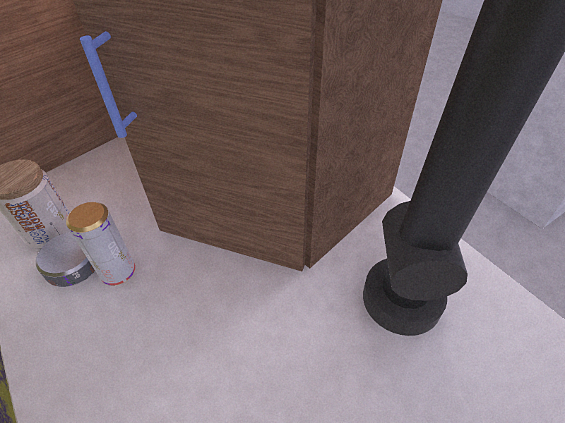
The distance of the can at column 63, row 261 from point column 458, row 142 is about 0.554 m.
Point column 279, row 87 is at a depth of 0.398 m.
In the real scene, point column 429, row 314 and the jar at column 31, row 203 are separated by 0.582 m, point to point.
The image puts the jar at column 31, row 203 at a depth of 0.591 m.
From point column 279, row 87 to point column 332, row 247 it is 0.321 m.
